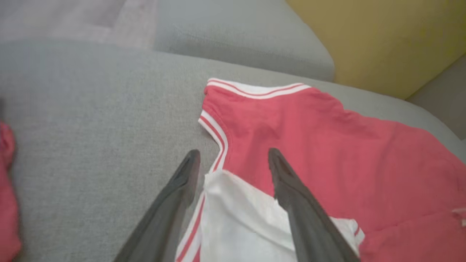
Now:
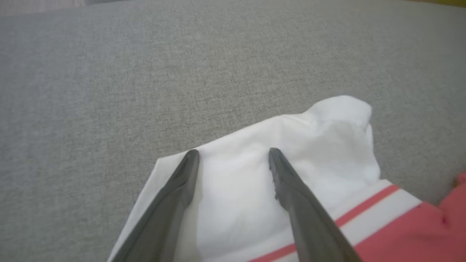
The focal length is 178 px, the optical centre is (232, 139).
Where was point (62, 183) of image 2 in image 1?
[182, 114]
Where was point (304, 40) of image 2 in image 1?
hidden
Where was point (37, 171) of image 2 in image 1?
[171, 107]
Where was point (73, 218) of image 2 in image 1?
[187, 126]
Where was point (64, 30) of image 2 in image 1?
[178, 61]
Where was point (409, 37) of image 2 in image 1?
[344, 101]
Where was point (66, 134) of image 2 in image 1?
[183, 98]
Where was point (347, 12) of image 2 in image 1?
[312, 84]
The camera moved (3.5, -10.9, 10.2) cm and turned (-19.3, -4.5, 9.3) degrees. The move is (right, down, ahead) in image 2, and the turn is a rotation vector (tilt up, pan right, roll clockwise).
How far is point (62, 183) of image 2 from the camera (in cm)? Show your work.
Match in image 1: (182, 114)
Lens distortion: too large to triangulate
Depth by eye ≈ 8.7 cm
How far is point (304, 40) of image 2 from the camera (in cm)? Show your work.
Match in image 1: hidden, so can't triangulate
Depth by eye ≈ 14.7 cm
